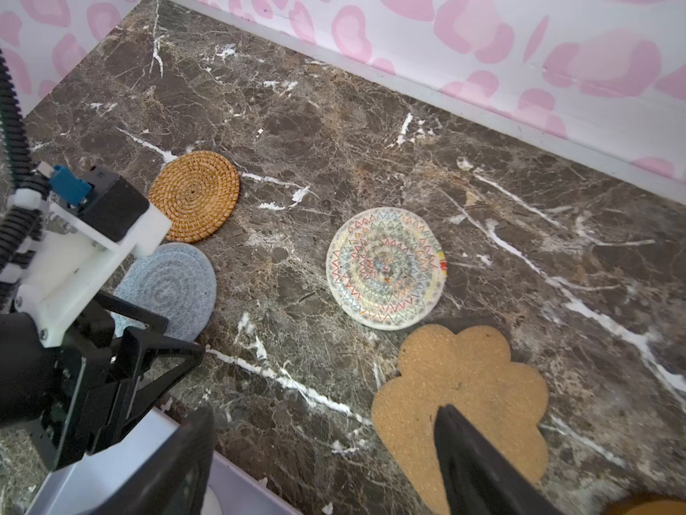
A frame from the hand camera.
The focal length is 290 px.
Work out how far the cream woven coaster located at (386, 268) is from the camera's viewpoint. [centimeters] It's 26.0 centimeters away.
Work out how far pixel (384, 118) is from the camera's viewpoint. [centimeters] It's 32.0 centimeters away.
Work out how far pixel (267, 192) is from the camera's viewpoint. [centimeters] It's 30.3 centimeters away.
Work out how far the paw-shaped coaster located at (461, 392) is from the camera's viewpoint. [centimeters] It's 22.5 centimeters away.
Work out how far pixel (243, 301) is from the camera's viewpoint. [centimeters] It's 26.7 centimeters away.
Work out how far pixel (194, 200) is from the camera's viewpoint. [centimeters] It's 30.2 centimeters away.
